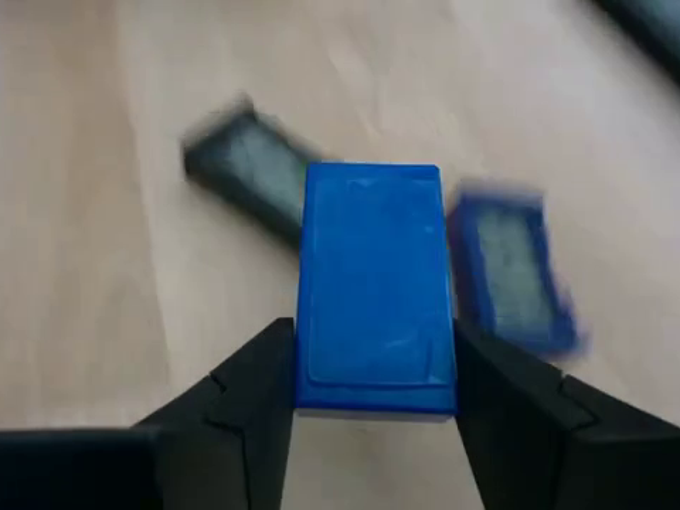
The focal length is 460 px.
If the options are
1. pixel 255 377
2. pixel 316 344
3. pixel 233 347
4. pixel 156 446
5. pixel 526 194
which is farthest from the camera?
pixel 526 194

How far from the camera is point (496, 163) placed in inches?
8.38

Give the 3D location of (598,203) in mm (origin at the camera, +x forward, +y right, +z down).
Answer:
(212, 118, -24)

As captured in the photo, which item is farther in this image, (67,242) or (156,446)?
(67,242)

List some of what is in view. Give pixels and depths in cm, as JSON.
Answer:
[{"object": "blue block", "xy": [374, 284], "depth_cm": 10.4}]

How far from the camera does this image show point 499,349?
8.5 centimetres

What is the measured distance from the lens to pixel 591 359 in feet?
0.538

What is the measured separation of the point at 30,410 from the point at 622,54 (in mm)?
366

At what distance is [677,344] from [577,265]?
4.5cm

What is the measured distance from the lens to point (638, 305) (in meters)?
0.183

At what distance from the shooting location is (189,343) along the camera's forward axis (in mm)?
134

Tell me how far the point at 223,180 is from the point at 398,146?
0.281ft

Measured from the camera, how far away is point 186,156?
0.157 m

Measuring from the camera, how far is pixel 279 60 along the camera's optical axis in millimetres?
221

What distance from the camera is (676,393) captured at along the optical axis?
164 mm

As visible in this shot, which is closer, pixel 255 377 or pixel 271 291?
pixel 255 377

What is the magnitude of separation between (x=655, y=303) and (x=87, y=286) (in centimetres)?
21.0

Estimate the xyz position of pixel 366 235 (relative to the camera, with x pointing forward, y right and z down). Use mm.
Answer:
(110, 6, -5)
